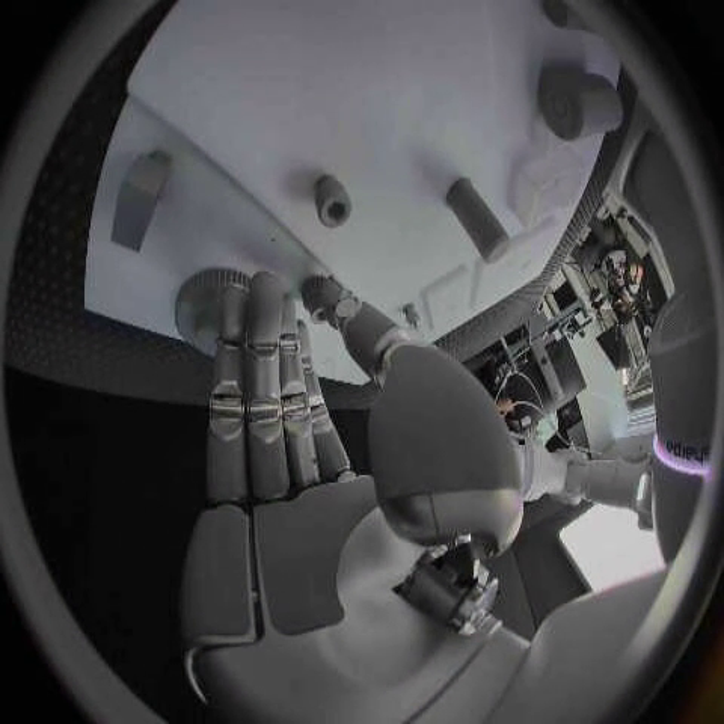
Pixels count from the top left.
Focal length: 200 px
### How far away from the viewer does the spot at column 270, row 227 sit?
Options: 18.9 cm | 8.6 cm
8.6 cm

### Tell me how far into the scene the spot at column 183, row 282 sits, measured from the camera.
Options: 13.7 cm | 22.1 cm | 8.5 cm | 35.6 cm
8.5 cm

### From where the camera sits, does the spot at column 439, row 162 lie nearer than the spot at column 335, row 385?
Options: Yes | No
Yes

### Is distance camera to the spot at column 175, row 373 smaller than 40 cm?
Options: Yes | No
Yes

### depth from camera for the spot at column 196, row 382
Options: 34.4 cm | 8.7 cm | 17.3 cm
17.3 cm

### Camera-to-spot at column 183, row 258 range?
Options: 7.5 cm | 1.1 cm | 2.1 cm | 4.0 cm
7.5 cm

